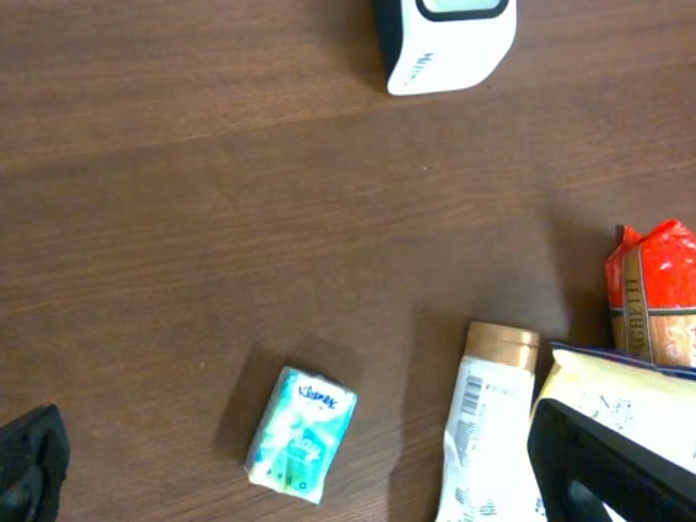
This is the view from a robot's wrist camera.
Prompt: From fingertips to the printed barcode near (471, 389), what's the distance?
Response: 27.6 centimetres

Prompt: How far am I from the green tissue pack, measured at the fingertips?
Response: 22.2 centimetres

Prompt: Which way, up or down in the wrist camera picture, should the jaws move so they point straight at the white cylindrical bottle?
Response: down

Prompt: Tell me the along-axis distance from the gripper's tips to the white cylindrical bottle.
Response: 15.3 centimetres

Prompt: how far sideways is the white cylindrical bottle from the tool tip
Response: right by 13.0 centimetres

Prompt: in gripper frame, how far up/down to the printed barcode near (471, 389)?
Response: down by 15.7 centimetres

